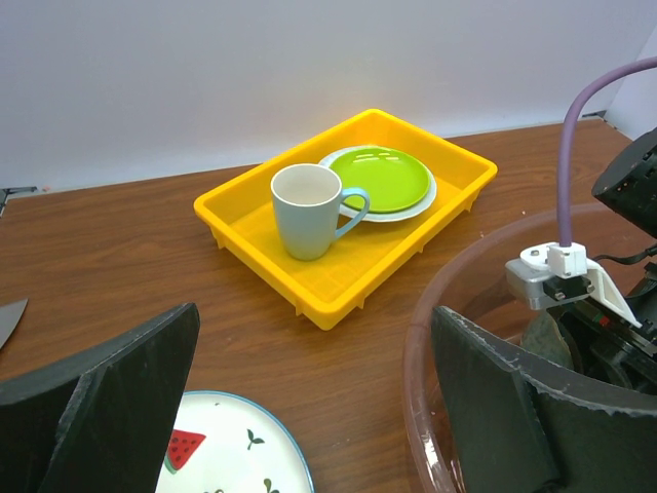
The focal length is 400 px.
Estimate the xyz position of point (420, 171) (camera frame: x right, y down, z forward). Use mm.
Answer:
(128, -119, 602)

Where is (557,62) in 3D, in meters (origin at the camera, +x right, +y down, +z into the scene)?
(0.424, -0.357, 0.753)

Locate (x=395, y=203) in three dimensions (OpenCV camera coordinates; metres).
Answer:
(0.084, -0.064, 0.556)

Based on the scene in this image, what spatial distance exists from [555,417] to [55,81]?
672 mm

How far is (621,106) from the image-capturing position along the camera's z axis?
0.856m

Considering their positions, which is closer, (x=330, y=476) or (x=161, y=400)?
(x=161, y=400)

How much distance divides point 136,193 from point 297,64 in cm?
31.6

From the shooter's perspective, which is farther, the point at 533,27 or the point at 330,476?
the point at 533,27

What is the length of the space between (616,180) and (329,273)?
1.069ft

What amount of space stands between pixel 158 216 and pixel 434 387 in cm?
43.8

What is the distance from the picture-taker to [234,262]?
0.521m

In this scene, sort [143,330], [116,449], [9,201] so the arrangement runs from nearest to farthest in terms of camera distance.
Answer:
[116,449], [143,330], [9,201]

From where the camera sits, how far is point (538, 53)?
726 millimetres

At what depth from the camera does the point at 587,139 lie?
778 millimetres

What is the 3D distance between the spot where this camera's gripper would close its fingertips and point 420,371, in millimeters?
139

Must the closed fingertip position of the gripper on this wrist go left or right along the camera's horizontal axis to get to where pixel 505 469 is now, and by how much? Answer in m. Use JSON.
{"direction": "right", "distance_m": 0.045}

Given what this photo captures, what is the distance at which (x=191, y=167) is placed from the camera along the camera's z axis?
678 millimetres

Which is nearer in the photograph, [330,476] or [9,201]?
[330,476]

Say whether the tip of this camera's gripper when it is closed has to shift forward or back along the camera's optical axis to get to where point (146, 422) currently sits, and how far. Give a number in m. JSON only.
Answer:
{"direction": "back", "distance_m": 0.041}

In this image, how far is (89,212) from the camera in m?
0.575

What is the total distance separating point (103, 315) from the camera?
0.459m

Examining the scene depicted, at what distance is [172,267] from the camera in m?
0.512

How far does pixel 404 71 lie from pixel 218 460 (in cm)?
62.6

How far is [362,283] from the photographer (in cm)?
42.9

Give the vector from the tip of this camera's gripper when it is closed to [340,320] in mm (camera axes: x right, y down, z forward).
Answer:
(14, 58, 319)

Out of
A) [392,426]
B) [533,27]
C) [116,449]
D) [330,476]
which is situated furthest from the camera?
[533,27]

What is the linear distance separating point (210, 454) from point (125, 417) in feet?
0.886
